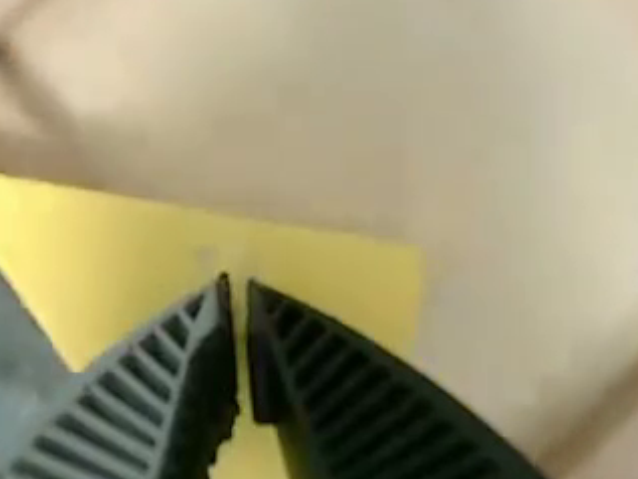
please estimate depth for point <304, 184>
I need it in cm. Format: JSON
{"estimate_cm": 13.9}
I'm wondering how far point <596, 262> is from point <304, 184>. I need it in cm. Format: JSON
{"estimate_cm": 4.6}
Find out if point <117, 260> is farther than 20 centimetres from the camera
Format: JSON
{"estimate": false}
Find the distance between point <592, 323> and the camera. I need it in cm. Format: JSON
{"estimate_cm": 14.0}
